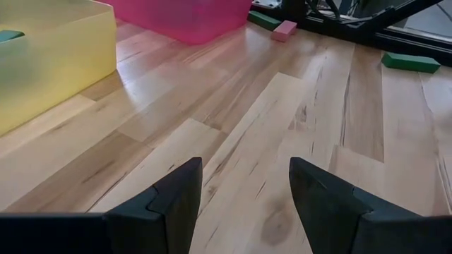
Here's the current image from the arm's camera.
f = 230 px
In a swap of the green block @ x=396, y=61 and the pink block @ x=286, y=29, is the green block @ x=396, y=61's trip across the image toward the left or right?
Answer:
Left
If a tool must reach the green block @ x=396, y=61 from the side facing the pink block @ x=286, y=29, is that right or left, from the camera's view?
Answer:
Left
